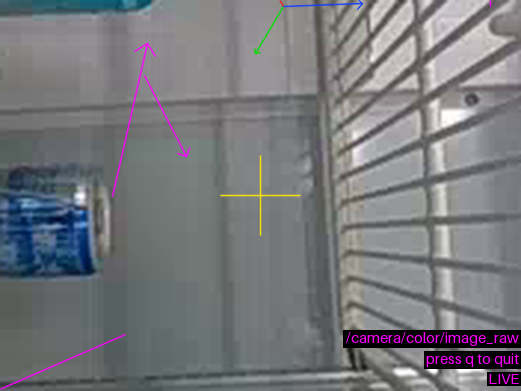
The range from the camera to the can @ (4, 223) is 11 inches.
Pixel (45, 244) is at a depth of 11 inches.
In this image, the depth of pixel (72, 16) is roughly 17 inches.
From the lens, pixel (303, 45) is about 18 inches away.
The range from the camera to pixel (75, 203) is 11 inches.
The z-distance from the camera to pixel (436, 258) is 11 inches.
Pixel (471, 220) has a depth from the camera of 9 inches.
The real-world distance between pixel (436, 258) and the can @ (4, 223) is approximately 7 inches.
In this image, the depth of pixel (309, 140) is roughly 18 inches.
